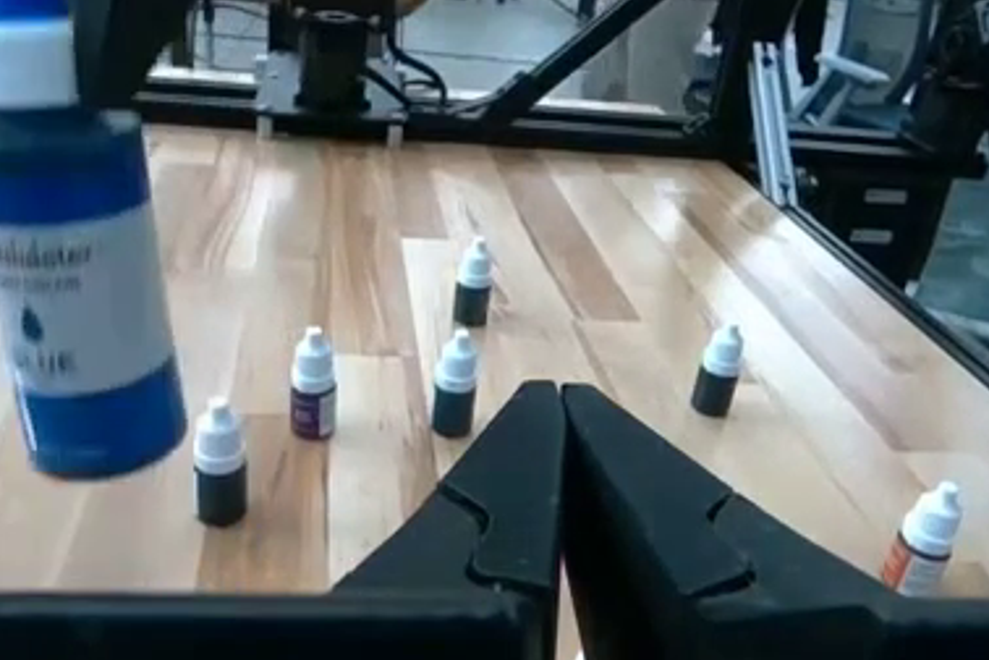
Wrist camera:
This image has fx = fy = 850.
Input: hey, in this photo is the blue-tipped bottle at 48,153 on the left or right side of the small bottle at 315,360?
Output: Left
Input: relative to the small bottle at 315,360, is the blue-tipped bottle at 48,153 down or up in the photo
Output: Up
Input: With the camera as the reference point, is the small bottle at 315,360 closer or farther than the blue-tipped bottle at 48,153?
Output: Farther
